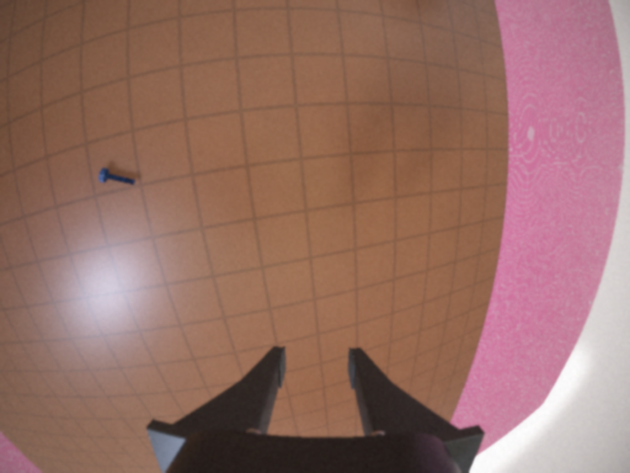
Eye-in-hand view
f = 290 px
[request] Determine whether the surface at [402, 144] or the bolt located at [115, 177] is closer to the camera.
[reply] bolt located at [115, 177]
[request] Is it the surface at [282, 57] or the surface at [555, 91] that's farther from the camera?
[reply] surface at [555, 91]
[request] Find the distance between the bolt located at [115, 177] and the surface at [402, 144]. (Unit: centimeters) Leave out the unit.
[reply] 25.8
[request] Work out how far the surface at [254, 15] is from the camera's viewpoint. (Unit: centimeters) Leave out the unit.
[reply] 18.5
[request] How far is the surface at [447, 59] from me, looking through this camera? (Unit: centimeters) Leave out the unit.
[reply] 24.3
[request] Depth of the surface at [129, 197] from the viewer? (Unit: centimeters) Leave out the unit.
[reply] 20.3
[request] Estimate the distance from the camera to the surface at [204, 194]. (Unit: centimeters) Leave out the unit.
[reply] 22.2
